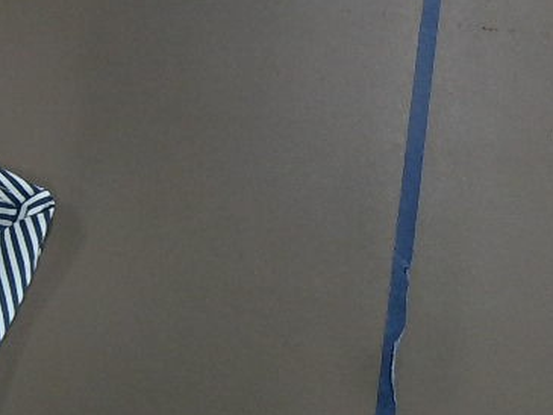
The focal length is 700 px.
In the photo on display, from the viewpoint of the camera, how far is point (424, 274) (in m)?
0.36

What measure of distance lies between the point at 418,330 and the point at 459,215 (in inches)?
2.58

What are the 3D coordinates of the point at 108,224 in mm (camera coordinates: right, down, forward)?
(-89, 9, 372)

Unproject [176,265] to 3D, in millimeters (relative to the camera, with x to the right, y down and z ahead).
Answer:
(-52, 30, 365)

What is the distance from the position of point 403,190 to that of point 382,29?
97 mm

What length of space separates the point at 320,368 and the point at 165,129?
0.503ft

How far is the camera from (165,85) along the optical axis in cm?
39.4

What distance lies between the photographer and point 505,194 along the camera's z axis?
0.37 metres

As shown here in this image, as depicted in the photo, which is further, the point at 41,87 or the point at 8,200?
the point at 41,87

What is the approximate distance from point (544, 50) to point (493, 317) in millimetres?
157

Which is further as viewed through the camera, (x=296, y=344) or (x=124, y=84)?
(x=124, y=84)

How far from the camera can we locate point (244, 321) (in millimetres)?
357

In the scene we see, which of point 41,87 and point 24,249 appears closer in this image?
point 24,249

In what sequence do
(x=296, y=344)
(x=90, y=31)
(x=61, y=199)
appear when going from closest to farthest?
(x=296, y=344)
(x=61, y=199)
(x=90, y=31)

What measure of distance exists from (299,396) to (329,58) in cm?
18.6

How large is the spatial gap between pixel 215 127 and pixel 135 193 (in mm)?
56

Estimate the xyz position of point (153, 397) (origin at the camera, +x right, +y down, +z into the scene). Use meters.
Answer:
(-0.060, 0.094, 0.347)

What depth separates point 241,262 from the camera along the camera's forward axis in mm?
365

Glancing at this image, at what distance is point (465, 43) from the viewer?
39.9 cm

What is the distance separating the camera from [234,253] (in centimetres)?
36.7

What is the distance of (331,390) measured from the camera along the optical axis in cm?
34.7

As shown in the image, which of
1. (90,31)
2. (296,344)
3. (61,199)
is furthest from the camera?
(90,31)

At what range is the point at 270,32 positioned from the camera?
402 millimetres
